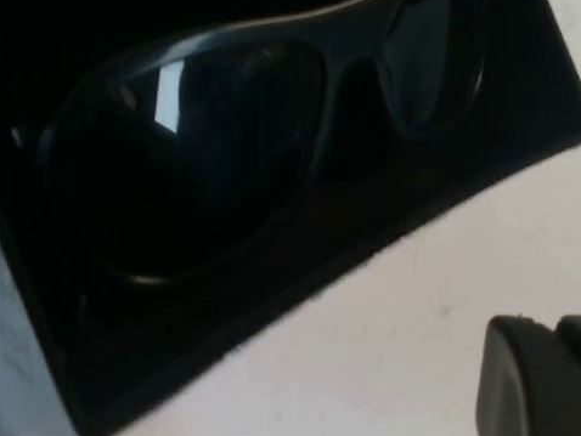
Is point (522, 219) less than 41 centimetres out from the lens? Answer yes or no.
yes
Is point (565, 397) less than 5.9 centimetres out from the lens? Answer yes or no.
no
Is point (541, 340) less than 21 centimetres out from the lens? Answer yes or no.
yes
